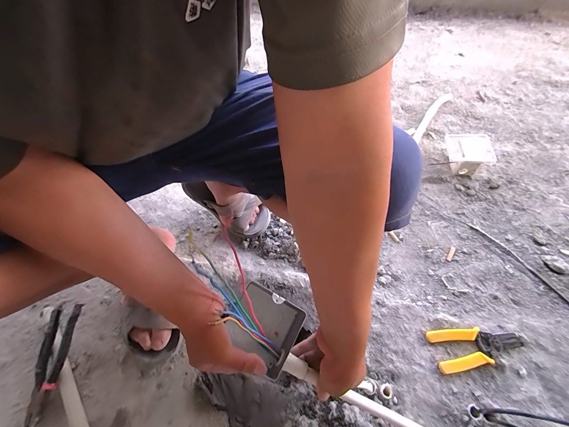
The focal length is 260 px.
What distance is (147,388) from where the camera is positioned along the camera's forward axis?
43.4cm

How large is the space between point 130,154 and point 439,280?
588mm

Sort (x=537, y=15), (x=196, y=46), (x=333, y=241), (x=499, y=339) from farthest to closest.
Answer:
(x=537, y=15)
(x=499, y=339)
(x=333, y=241)
(x=196, y=46)

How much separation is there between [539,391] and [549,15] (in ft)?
5.583

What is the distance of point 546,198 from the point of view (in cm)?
63.1

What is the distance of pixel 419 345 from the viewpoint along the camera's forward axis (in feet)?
1.488

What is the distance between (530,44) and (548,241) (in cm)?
111.7

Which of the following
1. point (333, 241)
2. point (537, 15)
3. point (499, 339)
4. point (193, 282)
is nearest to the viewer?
point (333, 241)

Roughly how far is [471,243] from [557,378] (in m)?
0.261

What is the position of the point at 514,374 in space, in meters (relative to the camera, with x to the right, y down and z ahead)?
(0.376, 0.263, 0.417)

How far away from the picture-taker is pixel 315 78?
0.143m

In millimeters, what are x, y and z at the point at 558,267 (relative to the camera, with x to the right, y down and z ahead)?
(552, 108, 513)

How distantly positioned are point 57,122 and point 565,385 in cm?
73.2

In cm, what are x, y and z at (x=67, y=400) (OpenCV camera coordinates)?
(-35.3, 30.3, 41.4)

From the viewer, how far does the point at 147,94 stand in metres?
0.195

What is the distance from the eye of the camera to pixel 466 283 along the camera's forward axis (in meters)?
0.518

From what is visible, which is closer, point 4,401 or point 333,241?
point 333,241

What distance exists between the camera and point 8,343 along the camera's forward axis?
0.485 metres

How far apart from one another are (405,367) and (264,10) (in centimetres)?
52.4

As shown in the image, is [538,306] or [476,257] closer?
[538,306]

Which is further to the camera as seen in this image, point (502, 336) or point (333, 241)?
point (502, 336)

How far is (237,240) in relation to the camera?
0.624m

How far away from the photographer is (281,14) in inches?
5.23
